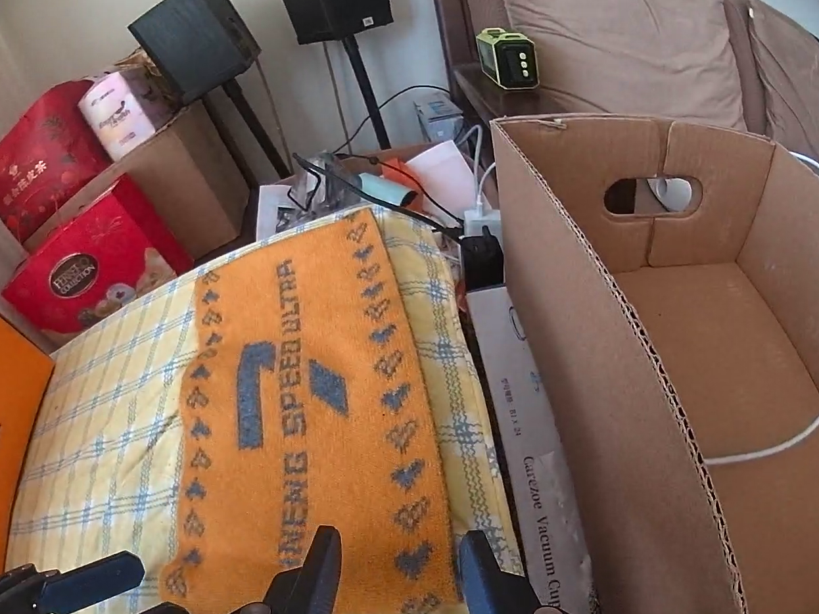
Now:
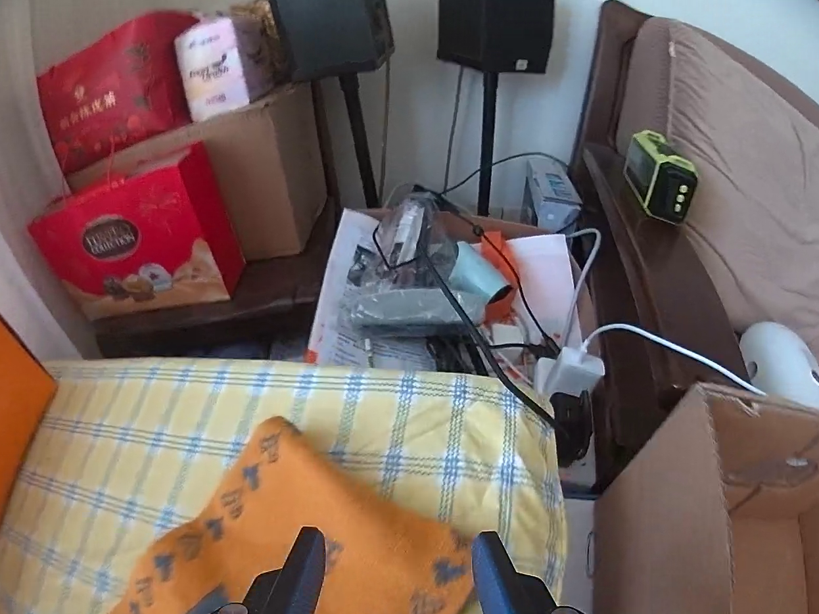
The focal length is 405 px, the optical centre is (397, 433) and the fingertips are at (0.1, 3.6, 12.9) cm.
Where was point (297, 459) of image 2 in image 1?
[231, 298]
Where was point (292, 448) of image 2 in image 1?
[225, 291]
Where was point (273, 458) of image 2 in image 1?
[214, 304]
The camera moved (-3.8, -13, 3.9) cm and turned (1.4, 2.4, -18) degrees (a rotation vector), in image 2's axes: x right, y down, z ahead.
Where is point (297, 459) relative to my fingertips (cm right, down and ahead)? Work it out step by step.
Match in image 1: (231, 298)
Lens distortion: too large to triangulate
Estimated depth ≈ 18.6 cm
Right of the camera ≈ -4.7 cm
Down from the camera ≈ 1.3 cm
Offset = (right, down, depth) - fingertips = (-4.7, 1.3, 18.6) - (0.1, 3.6, 12.9) = (-4.8, -2.3, 5.7) cm
Between the fingers? no
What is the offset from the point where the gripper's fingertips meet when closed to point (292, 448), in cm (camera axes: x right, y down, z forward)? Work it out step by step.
Match in image 1: (225, 291)
Lens distortion: too large to triangulate
Estimated depth ≈ 18.8 cm
Right of the camera = (x - centre x) × depth / focal length = (292 - 397) × 18.8 / 405 = -4.9 cm
Down from the camera = (y - centre y) × depth / focal length = (448 - 433) × 18.8 / 405 = 0.7 cm
Offset = (right, down, depth) - fingertips = (-4.9, 0.7, 18.8) - (0.1, 3.6, 12.9) = (-5.0, -2.9, 5.9) cm
Between the fingers? no
